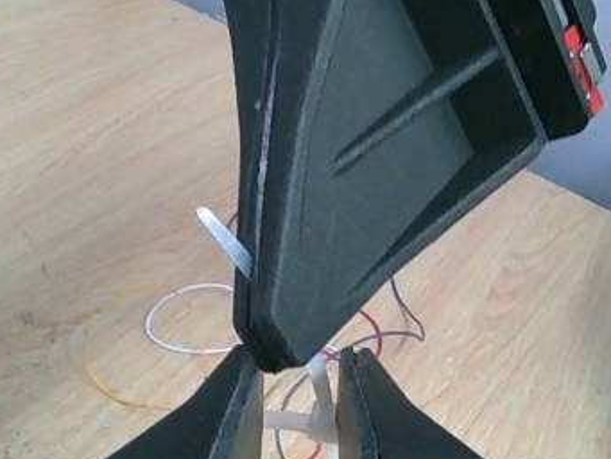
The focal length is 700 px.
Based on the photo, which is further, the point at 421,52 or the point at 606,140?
the point at 606,140

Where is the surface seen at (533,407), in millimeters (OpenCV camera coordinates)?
(151, 118, 457)

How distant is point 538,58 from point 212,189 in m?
0.427

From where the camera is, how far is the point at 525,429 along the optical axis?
442 mm

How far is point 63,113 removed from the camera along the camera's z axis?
0.596 meters

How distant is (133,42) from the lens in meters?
0.719

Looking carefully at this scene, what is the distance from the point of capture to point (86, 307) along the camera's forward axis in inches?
17.19

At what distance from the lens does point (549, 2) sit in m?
0.151

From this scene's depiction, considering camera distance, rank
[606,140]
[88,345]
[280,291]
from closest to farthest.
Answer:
[280,291], [88,345], [606,140]

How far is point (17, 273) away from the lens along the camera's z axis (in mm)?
445

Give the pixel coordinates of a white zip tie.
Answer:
(321, 415)

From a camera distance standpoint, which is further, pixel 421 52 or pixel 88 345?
pixel 88 345

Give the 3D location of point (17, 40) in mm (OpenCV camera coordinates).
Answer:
(-273, -178, 672)

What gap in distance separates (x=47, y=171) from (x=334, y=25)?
447 mm

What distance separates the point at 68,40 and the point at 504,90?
0.621 meters

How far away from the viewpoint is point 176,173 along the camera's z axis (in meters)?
0.568

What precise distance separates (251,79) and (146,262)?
0.355 meters

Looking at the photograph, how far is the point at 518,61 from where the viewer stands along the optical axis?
0.510 ft
